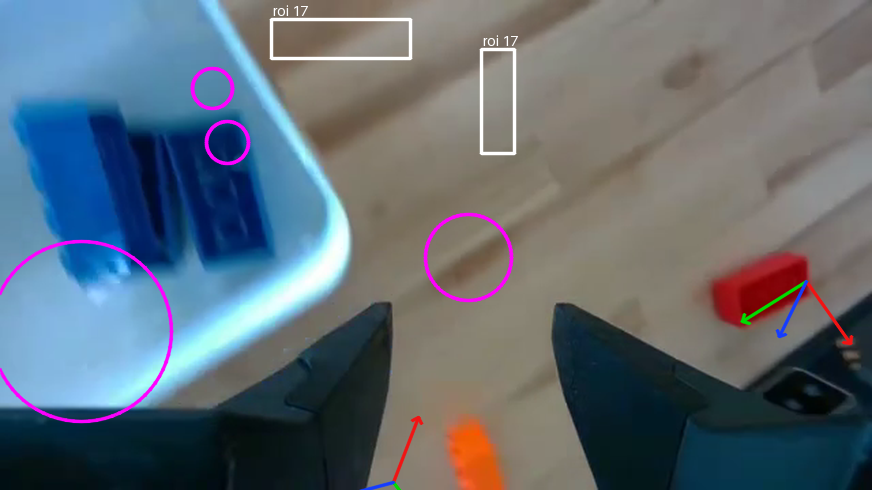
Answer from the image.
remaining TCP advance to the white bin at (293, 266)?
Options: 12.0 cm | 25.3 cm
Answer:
12.0 cm
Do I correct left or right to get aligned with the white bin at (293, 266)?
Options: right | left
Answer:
left
